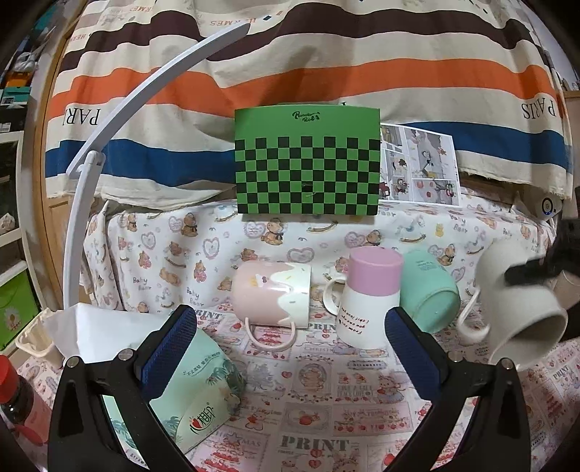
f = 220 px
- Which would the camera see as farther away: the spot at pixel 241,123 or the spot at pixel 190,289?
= spot at pixel 190,289
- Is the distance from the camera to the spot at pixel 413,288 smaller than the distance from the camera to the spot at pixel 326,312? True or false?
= True
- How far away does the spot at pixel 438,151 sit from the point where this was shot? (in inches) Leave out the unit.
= 13.8
